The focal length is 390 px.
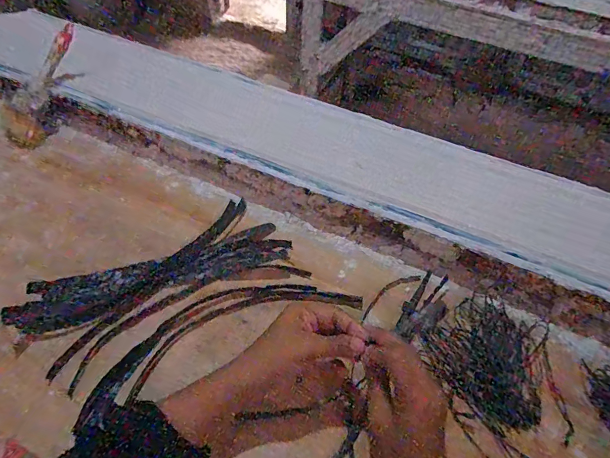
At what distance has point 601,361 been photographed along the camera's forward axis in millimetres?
430

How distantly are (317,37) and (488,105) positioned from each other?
0.614 meters

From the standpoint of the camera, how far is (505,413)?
1.326 ft

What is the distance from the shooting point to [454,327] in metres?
0.464

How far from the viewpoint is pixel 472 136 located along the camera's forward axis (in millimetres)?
1231

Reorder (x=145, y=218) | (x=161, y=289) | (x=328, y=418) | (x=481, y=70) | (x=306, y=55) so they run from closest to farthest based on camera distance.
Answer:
(x=328, y=418), (x=161, y=289), (x=145, y=218), (x=481, y=70), (x=306, y=55)

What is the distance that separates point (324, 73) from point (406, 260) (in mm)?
1093

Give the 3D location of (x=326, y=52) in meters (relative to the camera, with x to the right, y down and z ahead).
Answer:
(0.076, -0.624, 1.372)

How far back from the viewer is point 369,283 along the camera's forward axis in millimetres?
491

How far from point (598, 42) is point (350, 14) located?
702 millimetres

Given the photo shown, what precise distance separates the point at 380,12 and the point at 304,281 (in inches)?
41.78

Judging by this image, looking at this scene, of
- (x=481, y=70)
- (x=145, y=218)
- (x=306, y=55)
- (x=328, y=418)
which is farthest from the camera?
(x=306, y=55)

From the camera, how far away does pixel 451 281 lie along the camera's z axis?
1.620ft

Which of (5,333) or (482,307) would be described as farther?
(482,307)

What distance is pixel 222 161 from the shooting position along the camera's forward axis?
57.2 cm

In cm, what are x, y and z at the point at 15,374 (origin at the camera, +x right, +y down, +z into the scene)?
(-29.1, 14.6, 38.9)

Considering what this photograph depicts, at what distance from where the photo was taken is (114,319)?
1.419ft

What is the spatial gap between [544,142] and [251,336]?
107.0 cm

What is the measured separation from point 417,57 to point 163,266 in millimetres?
1098

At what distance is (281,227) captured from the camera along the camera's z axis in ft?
1.762

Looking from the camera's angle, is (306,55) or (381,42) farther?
(306,55)

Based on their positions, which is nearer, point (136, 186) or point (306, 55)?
point (136, 186)

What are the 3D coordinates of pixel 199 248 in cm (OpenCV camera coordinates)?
(-13.4, 2.5, 49.2)
